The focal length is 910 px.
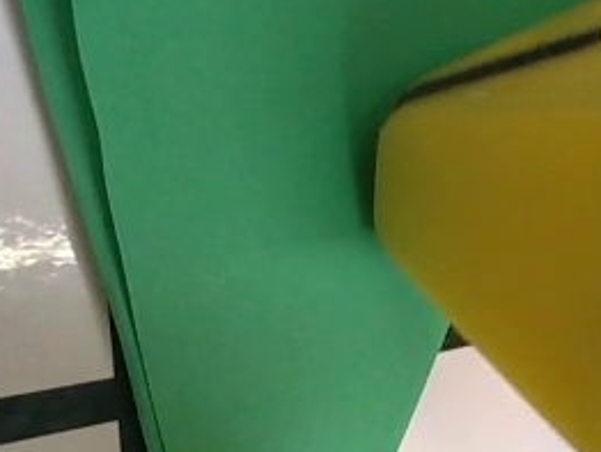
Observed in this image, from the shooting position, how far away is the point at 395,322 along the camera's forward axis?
100mm

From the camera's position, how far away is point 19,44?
3.03 inches

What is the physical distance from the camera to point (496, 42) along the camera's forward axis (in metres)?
0.10

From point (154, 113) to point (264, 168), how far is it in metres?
0.01

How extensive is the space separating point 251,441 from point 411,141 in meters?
0.03

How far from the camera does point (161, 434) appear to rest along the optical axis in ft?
0.27

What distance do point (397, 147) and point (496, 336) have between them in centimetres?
2.1

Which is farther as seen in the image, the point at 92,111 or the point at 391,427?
the point at 391,427

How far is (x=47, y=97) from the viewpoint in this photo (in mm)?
78

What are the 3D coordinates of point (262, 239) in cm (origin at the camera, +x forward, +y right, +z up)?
(8.8, -0.4, -0.1)

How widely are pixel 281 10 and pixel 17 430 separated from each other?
46 millimetres

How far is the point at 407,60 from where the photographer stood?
0.10m

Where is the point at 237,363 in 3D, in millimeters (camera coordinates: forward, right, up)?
(87, -6, -13)

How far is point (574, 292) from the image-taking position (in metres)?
0.07

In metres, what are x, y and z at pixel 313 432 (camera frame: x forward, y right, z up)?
(0.094, 0.001, -0.022)

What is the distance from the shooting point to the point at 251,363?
8.8cm

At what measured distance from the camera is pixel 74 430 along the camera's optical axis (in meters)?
0.08

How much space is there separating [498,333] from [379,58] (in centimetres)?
3.2
